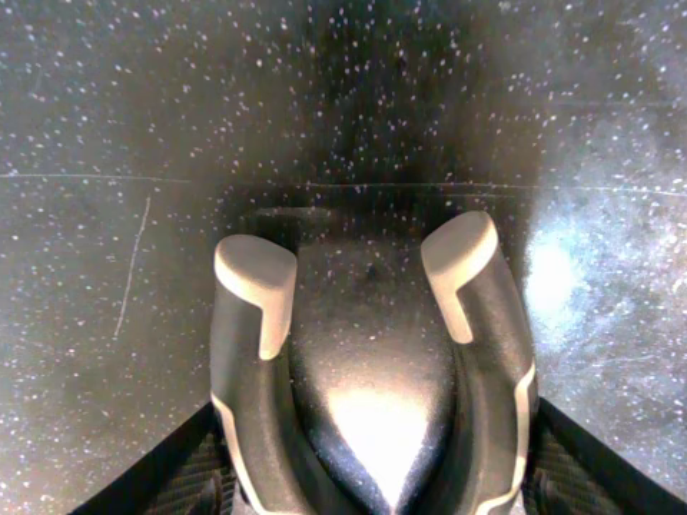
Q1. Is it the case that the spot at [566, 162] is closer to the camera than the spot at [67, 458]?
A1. yes

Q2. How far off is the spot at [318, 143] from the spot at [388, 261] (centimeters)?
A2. 2.3 centimeters

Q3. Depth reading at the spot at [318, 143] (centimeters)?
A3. 7.5 centimeters

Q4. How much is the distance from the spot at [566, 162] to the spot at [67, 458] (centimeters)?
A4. 11.8 centimeters

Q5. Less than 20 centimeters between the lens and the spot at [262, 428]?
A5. yes

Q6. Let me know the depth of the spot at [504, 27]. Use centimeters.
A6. 6.8 centimeters

